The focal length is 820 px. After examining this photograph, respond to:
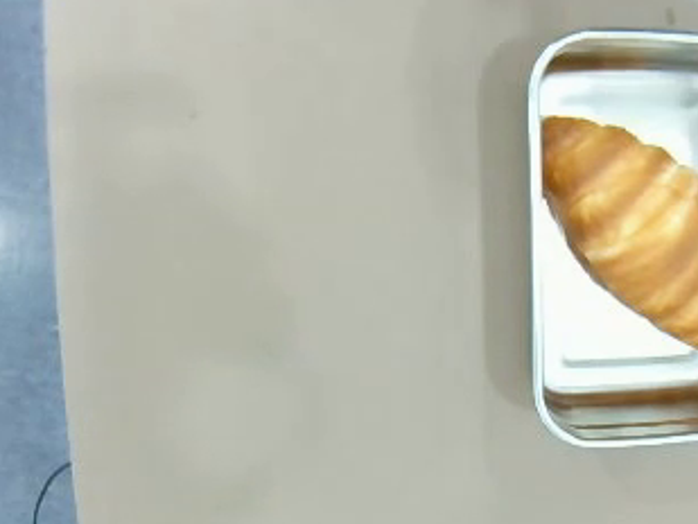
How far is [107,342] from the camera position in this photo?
0.409 m

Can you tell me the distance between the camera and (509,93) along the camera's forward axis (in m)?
0.395

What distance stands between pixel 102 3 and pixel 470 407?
10.94 inches

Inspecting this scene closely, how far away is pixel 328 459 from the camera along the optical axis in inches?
16.38

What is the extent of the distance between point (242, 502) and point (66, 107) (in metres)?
0.227

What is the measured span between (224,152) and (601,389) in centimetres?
22.6

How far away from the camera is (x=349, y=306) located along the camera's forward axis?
0.407 m

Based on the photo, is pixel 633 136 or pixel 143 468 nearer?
pixel 633 136

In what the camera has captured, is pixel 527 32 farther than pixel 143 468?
No

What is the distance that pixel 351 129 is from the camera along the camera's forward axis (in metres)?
0.397

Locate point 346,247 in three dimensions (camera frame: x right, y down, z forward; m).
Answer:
(-0.001, -0.007, 0.404)

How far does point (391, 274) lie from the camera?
0.405 metres

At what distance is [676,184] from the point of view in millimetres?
357

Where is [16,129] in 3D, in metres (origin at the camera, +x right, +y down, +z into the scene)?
(-0.550, -0.236, 1.294)

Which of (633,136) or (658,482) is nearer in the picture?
(633,136)

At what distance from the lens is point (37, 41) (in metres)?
1.278

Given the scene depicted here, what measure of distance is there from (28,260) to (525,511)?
1.111 m
